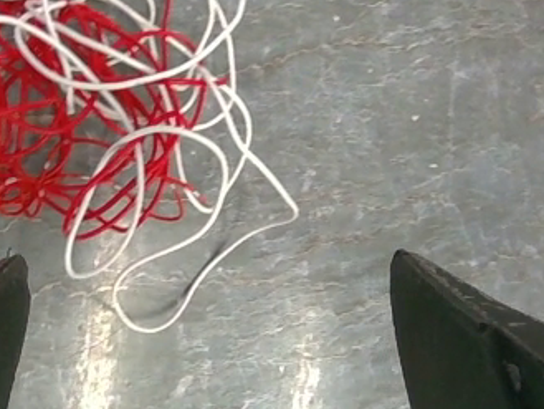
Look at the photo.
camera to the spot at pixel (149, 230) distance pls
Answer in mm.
254 mm
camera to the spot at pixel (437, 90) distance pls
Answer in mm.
323 mm
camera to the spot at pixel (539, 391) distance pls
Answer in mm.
84 mm
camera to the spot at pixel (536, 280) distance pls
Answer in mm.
365 mm
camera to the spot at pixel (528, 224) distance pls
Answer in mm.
359 mm
